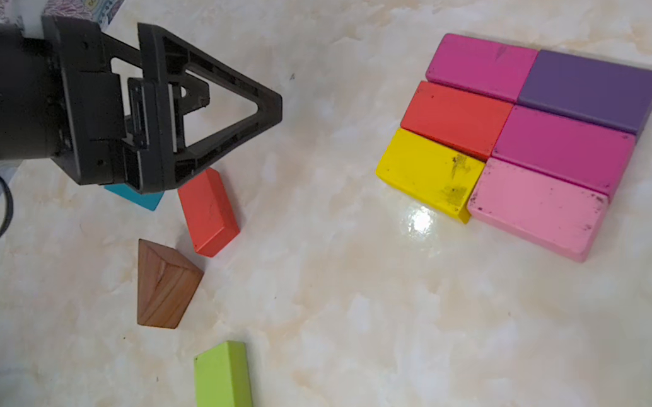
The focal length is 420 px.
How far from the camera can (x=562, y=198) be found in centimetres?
18.3

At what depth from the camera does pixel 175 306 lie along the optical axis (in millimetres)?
316

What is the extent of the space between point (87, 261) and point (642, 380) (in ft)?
1.399

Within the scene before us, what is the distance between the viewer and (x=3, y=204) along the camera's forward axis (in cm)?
54.2

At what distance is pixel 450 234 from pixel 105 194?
13.27 inches

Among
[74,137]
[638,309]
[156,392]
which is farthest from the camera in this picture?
[156,392]

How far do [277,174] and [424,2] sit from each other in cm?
15.0

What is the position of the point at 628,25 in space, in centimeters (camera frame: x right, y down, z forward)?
(16.1, -8.9, 20.6)

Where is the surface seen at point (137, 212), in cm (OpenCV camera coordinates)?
(-15.5, 0.9, 39.7)

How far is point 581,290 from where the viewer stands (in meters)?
0.178

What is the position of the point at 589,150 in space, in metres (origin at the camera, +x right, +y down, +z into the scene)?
(0.125, -0.024, 0.183)

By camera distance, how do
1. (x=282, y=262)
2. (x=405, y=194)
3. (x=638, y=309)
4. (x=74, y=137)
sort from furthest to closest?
1. (x=282, y=262)
2. (x=405, y=194)
3. (x=74, y=137)
4. (x=638, y=309)

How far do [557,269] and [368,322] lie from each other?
4.15 inches

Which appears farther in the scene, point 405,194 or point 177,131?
point 405,194

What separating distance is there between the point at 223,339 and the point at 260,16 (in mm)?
252

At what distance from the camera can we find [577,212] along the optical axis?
177 mm

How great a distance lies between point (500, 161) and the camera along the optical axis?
0.207m

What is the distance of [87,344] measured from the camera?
37.5 cm

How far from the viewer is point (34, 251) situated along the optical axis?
0.470 metres

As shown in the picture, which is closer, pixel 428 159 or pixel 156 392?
pixel 428 159

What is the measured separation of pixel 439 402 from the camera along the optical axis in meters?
0.199

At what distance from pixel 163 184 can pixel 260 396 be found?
136 mm

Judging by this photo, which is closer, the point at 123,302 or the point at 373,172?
the point at 373,172
